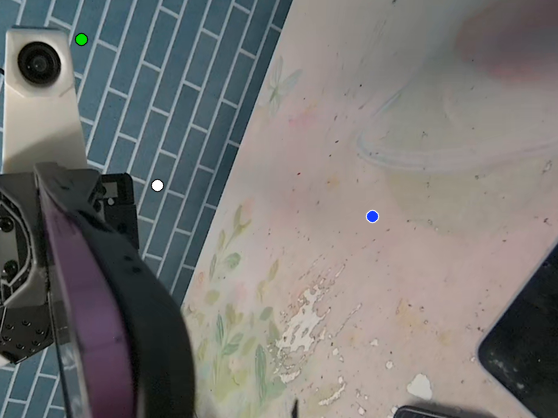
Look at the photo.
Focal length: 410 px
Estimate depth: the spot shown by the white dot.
Approximately 75.5 cm.
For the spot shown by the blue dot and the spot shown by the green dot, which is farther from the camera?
I think the spot shown by the green dot.
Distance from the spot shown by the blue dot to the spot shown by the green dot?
Looks like 53.3 cm.
